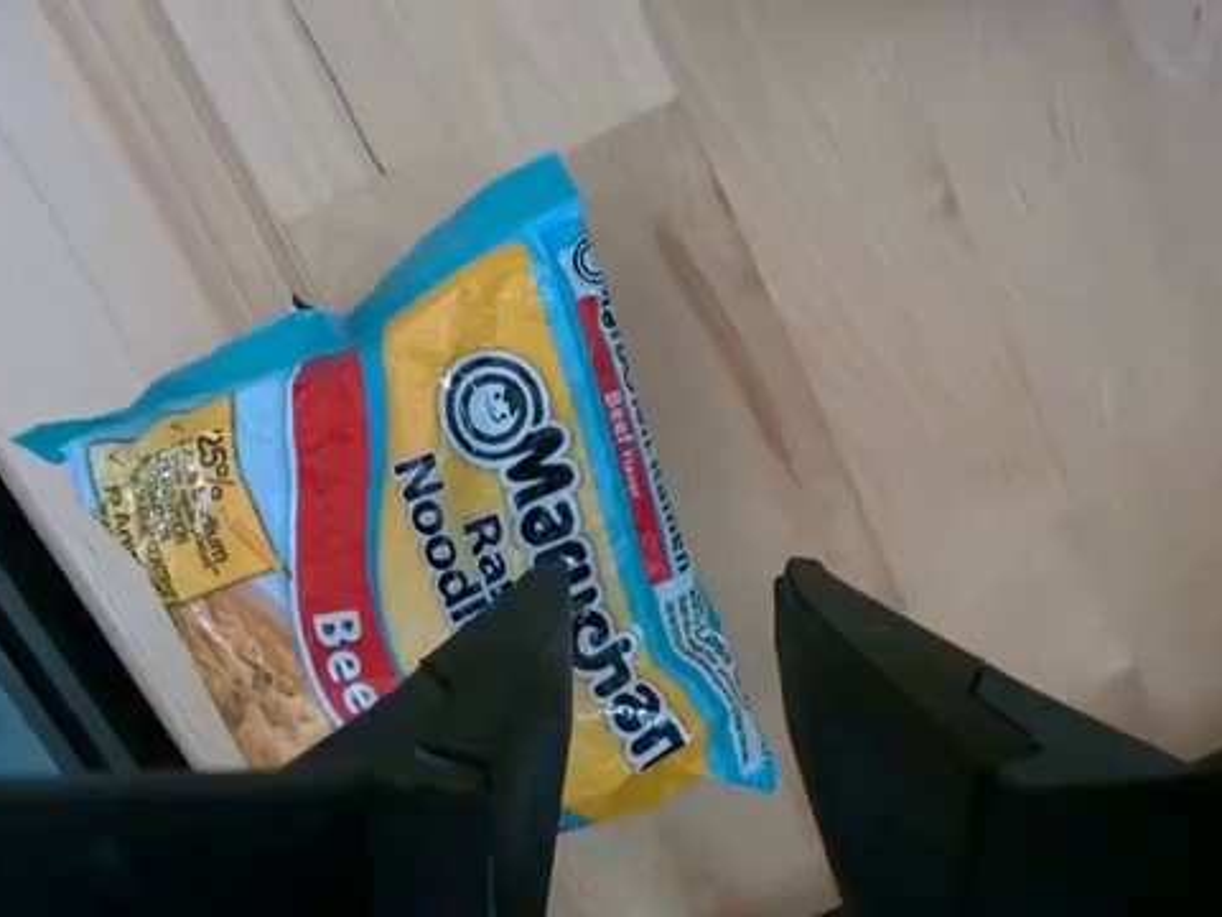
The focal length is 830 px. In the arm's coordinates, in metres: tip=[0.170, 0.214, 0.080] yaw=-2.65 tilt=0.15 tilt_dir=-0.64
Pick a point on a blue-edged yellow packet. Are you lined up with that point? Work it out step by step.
Blue-edged yellow packet: at (441, 561)
Where the gripper would land: (683, 452)
Error right in the picture: about -0.046 m
Error up in the picture: about -0.013 m
Picture right, in the arm's axes = (cos(yaw), sin(yaw)) = (cos(-2.65), sin(-2.65)) = (-0.882, -0.472)
Picture up, in the arm's axes = (-sin(yaw), cos(yaw)) = (0.472, -0.882)
Move = error right * picture right + error up * picture up = -0.046 * (-0.882, -0.472) + (-0.013) * (0.472, -0.882) = (0.034, 0.033) m
Target = tip + move = (0.170, 0.214) + (0.034, 0.033) = (0.204, 0.247) m
Distance to move = sqrt(0.034^2 + 0.033^2) = 0.047 m
Lined up (within 0.02 m)? 0.047 >= 0.02, so no
